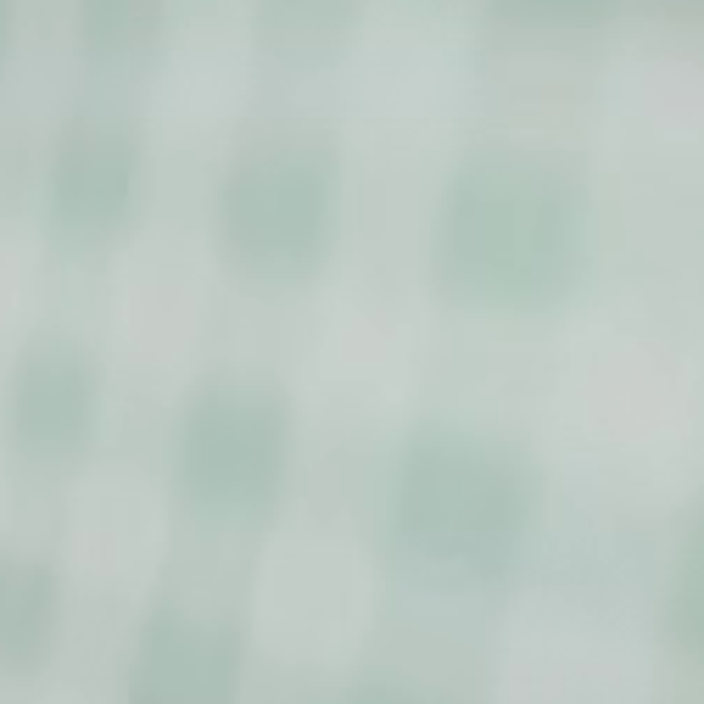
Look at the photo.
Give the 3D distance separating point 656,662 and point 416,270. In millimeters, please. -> 121 mm
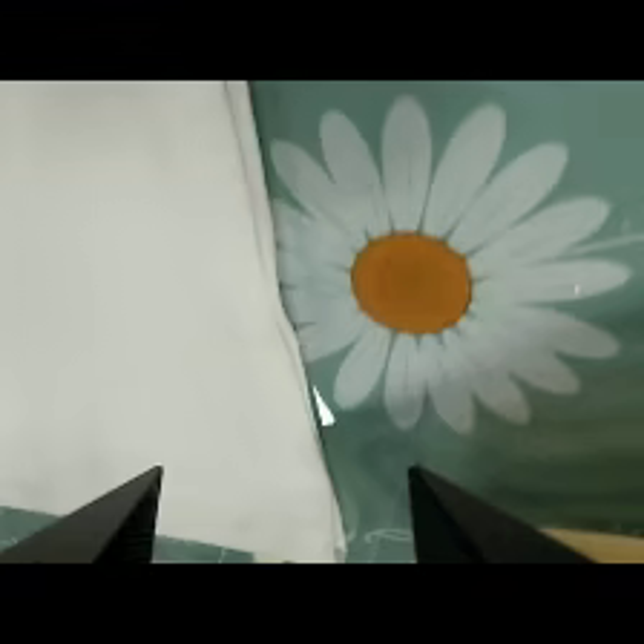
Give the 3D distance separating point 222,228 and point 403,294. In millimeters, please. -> 66 mm
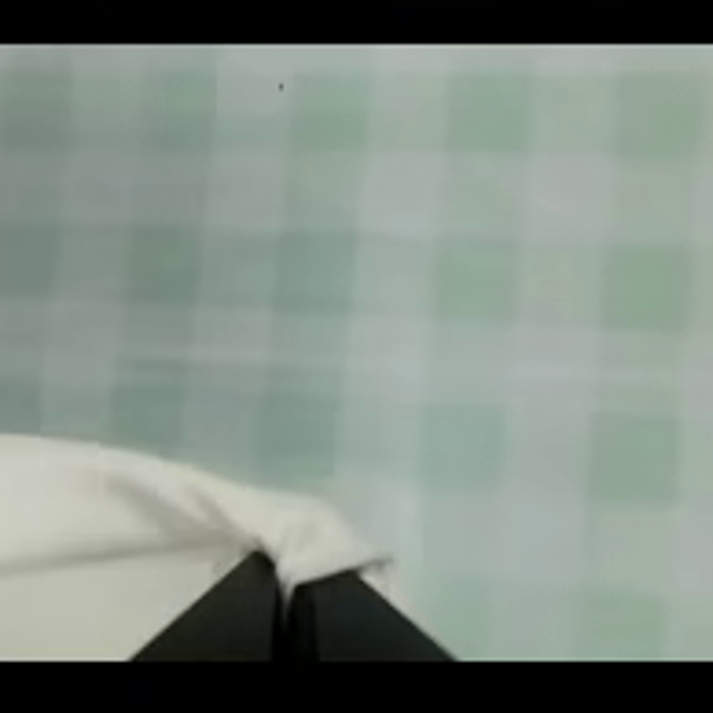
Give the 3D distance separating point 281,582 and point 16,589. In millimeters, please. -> 286 mm
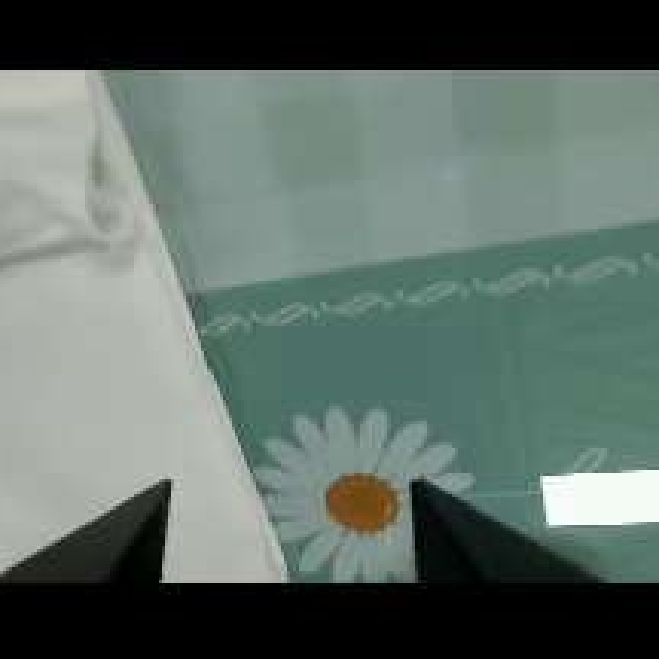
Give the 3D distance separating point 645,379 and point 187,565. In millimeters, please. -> 274 mm
